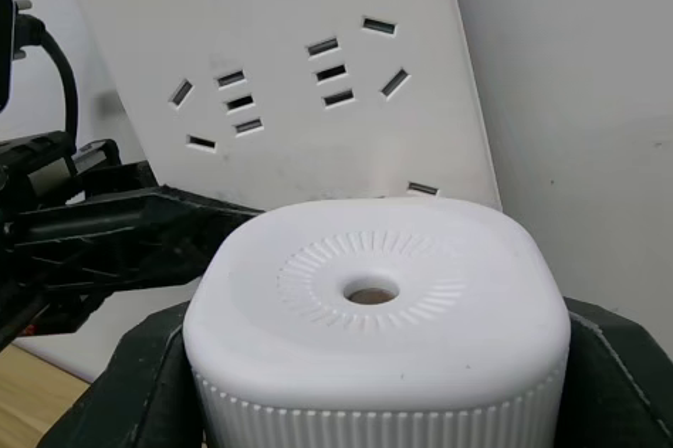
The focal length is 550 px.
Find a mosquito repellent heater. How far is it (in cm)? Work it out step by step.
Location: (375, 342)
Opposite edges: (199, 392), (560, 392)
Span in the image = 560 - 199 = 361 px
Physical span ≈ 4.8 cm
Depth = focal length * physical span / span in the image = 550 * 4.8 / 361 = 7.3 cm
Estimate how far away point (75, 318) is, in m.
0.175
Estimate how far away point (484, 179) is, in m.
0.145
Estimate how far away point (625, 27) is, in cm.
15.0
